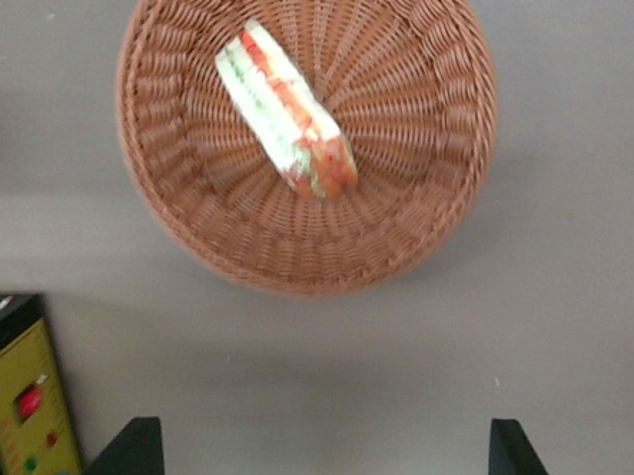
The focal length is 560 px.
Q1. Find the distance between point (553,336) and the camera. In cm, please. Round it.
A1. About 53 cm

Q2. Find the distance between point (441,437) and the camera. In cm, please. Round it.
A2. About 58 cm

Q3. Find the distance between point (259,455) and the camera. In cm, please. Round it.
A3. About 61 cm

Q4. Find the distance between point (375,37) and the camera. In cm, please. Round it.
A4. About 45 cm

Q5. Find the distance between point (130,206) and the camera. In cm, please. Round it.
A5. About 53 cm

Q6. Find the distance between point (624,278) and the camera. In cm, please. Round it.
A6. About 50 cm

